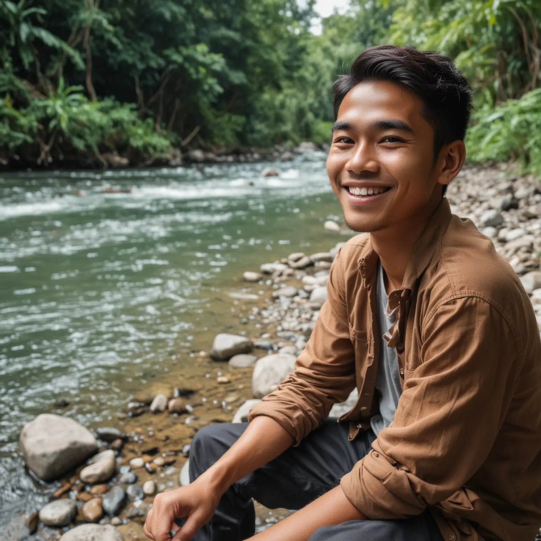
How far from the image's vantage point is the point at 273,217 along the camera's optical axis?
827 centimetres

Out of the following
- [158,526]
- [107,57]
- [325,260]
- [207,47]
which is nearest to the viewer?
[158,526]

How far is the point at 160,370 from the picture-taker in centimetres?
312

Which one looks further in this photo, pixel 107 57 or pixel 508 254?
pixel 107 57

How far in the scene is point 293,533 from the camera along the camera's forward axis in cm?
112

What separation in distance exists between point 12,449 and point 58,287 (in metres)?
2.48

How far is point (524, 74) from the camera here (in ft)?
28.9

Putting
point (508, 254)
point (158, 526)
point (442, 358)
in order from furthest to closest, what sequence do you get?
point (508, 254) → point (158, 526) → point (442, 358)

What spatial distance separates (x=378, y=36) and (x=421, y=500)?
30.7 m

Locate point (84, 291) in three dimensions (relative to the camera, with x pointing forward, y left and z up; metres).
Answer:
(4.57, 1.68, -0.19)

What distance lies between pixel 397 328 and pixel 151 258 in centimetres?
478

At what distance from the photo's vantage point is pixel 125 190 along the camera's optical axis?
10695mm

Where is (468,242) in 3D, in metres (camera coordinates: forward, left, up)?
(1.11, -0.44, 0.06)

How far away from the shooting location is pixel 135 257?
18.8ft

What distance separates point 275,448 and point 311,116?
30274mm

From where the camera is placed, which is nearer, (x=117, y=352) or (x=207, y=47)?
(x=117, y=352)

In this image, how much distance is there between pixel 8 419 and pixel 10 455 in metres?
0.33

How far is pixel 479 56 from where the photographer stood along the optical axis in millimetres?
8898

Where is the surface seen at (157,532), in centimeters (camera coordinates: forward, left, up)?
(124, 28, -64)

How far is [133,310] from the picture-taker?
4090 millimetres

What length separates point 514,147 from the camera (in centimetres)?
784

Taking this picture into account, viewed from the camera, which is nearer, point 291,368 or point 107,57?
point 291,368

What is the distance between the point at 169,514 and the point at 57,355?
2342 mm
